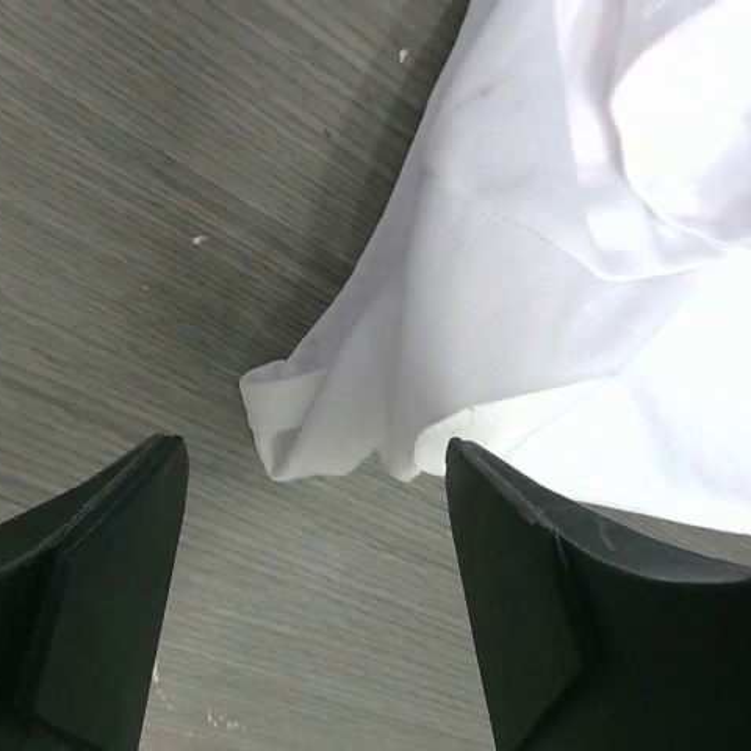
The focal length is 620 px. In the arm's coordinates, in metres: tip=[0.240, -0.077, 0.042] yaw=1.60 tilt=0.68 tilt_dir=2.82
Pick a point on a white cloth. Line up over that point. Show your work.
White cloth: at (614, 327)
Going straight down, the gripper lands at: (291, 423)
Error right in the picture ≈ 0.090 m
Error up in the picture ≈ 0.026 m
Picture right, in the arm's axes = (cos(yaw), sin(yaw)) = (cos(1.60), sin(1.60)) = (-0.029, 1.000)
Picture up, in the arm's axes = (-sin(yaw), cos(yaw)) = (-1.000, -0.029)
Move = error right × picture right + error up × picture up = 0.090 × (-0.029, 1.000) + 0.026 × (-1.000, -0.029) = (-0.029, 0.089) m
New position = tip + move = (0.240, -0.077) + (-0.029, 0.089) = (0.211, 0.012) m
Length of the move = √((-0.029)² + 0.089²) = 0.094 m
Lined up before moving (within 0.02 m)? 0.094 ≥ 0.02, so no
